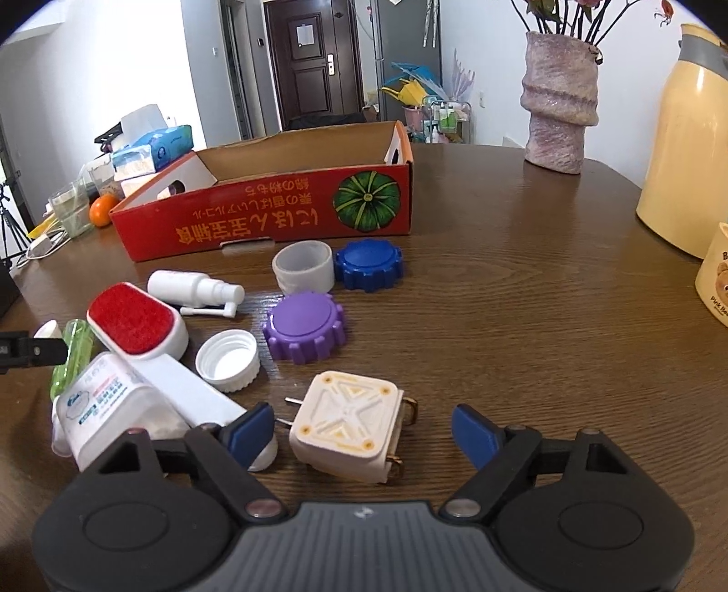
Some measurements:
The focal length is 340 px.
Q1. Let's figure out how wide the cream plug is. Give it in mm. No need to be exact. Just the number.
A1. 45

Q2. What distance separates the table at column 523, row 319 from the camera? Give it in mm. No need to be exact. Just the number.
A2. 218

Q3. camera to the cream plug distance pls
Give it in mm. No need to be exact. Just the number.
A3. 136

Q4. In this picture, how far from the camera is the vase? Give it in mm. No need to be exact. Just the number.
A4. 359

